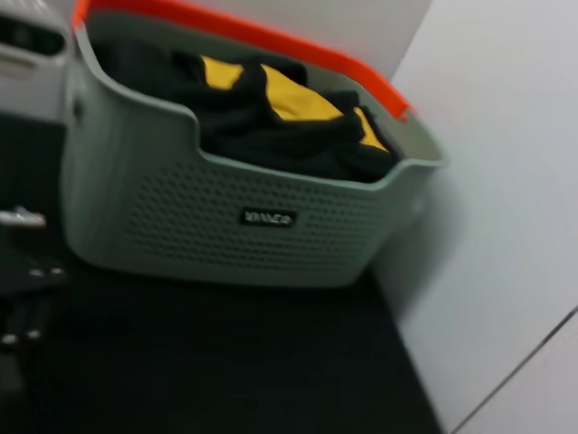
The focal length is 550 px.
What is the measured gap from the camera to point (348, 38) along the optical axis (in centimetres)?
69.7

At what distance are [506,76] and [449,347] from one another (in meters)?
0.30

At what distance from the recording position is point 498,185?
0.57 metres

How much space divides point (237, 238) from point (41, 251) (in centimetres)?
17.9

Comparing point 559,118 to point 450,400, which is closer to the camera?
point 559,118

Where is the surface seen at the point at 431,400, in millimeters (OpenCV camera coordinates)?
(153, 205, 622)

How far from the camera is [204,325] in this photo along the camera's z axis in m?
0.52

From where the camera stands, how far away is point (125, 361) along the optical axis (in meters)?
0.46

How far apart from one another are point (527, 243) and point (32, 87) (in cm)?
56.9

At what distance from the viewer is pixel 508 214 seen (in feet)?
1.82

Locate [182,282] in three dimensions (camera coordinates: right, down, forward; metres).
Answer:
(-0.113, 0.064, 0.549)

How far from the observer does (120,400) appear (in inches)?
16.92

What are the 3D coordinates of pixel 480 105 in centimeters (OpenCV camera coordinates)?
(20.3, -12.4, 60.5)

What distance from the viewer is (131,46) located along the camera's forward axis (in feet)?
1.75

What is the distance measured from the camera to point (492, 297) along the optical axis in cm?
56.4

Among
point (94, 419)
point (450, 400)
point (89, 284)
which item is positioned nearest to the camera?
point (94, 419)

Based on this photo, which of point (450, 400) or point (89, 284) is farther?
point (450, 400)

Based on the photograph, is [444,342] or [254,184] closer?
[254,184]

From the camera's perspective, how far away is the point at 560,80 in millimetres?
510

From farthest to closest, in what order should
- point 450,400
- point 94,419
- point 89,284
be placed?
point 450,400 → point 89,284 → point 94,419

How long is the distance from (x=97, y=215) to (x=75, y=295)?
0.242 feet

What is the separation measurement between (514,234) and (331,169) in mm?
199

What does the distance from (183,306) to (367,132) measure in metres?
0.26
